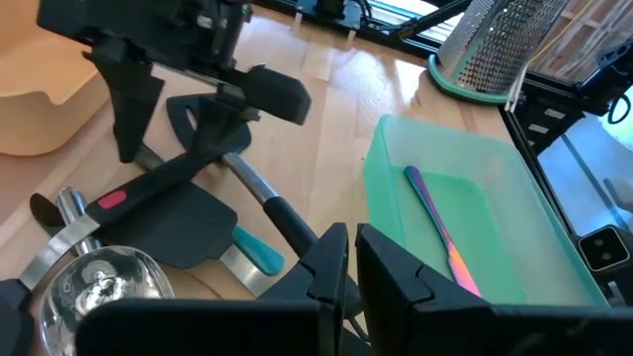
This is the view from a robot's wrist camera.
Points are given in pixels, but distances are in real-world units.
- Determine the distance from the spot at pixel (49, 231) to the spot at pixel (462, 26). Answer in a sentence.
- They're about 61.9 centimeters apart.
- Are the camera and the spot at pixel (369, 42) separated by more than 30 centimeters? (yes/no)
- yes
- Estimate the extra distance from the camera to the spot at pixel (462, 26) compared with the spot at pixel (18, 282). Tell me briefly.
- Approximately 31.8 centimeters.
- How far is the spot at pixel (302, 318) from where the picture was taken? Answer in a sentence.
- It's roughly 3.5 centimeters from the lens.
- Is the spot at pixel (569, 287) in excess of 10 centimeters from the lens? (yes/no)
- yes
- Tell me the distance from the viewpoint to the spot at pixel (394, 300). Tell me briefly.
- Looks like 6.6 centimeters.
